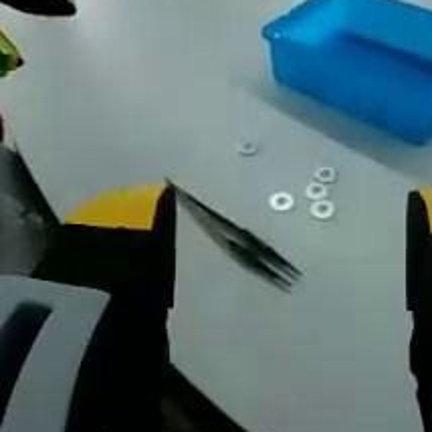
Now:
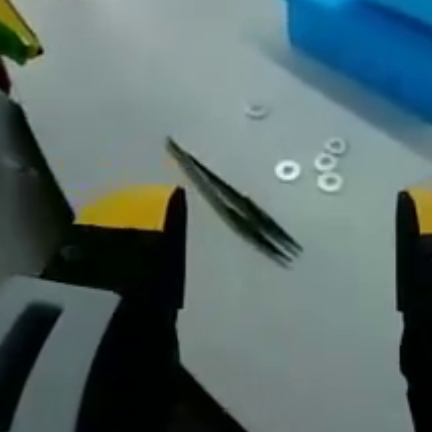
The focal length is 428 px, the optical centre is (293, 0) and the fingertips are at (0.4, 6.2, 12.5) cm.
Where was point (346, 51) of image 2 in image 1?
[330, 85]
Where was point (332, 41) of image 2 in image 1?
[316, 77]
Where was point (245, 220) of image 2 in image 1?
[244, 249]
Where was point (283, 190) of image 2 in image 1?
[278, 220]
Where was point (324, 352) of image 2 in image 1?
[328, 366]
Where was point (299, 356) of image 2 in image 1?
[305, 371]
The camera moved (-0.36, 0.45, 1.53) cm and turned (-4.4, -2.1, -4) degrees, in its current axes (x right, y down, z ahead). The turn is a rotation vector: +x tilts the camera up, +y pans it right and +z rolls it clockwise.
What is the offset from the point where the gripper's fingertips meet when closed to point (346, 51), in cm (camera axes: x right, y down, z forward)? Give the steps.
In image 1: (330, 85)
Lens distortion: small
Without the rotation = (330, 85) rotated by (4.4, 2.1, 4) degrees = (340, 54)
Parallax in x = 340 - 346 = -6 px, too small to triangulate
Depth by eye ≈ 33.1 cm
Right of the camera = (x - centre x) * depth / focal length = (346 - 293) * 33.1 / 428 = 4.1 cm
Down from the camera = (y - centre y) * depth / focal length = (51 - 0) * 33.1 / 428 = 3.9 cm
Offset = (right, down, depth) - fingertips = (4.1, 3.9, 33.1) - (0.4, 6.2, 12.5) = (3.7, -2.3, 20.6) cm
Between the fingers? no
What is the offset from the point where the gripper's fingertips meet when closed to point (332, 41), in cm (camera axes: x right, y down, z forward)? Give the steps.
In image 1: (316, 77)
Lens distortion: small
Without the rotation = (316, 77) rotated by (4.4, 2.1, 4) degrees = (327, 46)
Parallax in x = 327 - 332 = -5 px, too small to triangulate
Depth by eye ≈ 33.8 cm
Right of the camera = (x - centre x) * depth / focal length = (332 - 293) * 33.8 / 428 = 3.1 cm
Down from the camera = (y - centre y) * depth / focal length = (41 - 0) * 33.8 / 428 = 3.2 cm
Offset = (right, down, depth) - fingertips = (3.1, 3.2, 33.8) - (0.4, 6.2, 12.5) = (2.7, -3.0, 21.3) cm
Between the fingers? no
